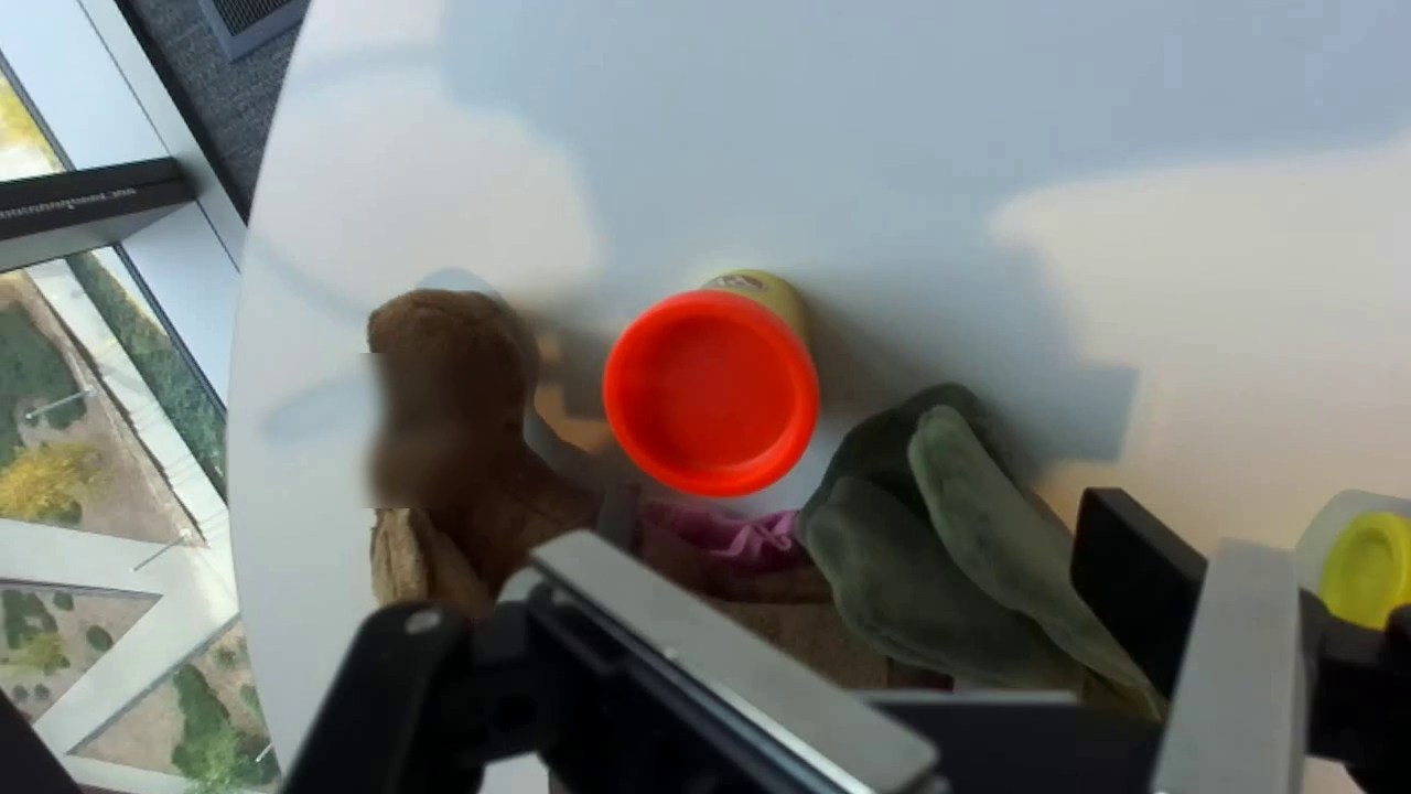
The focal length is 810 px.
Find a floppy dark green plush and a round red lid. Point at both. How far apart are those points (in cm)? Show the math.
Floppy dark green plush: at (937, 528), depth: about 17.7 cm
Round red lid: at (715, 387), depth: about 19.5 cm
Gap across the image: about 5.7 cm
Depth gap = 19.5 - 17.7 = 1.8 cm
Distance = sqrt(gap across the image^2 + depth gap^2) = sqrt(5.7^2 + 1.8^2) = 6.0 cm
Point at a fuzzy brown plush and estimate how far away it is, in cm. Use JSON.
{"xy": [464, 408], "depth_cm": 22.3}
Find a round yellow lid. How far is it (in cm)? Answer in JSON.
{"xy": [1366, 567], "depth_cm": 20.7}
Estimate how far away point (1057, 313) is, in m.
0.219
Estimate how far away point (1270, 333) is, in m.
0.209
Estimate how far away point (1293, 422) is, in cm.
21.6
